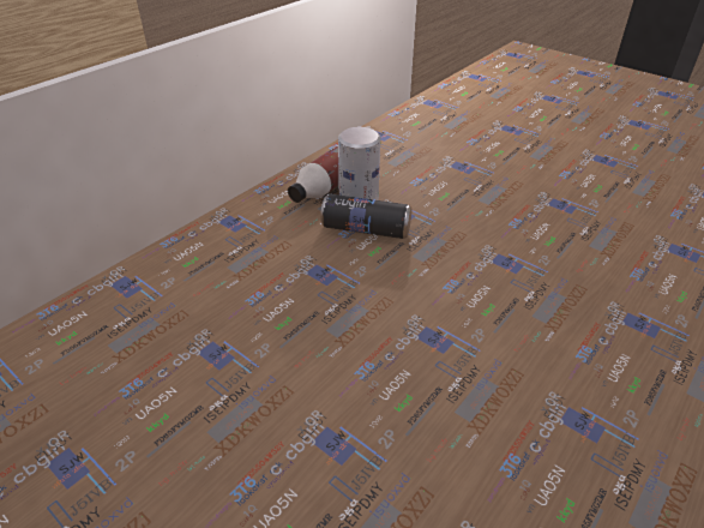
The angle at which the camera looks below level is 41°.
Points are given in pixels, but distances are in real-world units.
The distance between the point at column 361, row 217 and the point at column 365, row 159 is 93mm.
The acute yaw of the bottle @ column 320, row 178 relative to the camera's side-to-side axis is 53°.
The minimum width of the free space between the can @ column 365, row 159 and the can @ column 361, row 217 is 16mm.
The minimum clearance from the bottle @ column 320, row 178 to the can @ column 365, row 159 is 8mm.
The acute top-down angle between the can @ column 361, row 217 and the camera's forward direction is 76°.
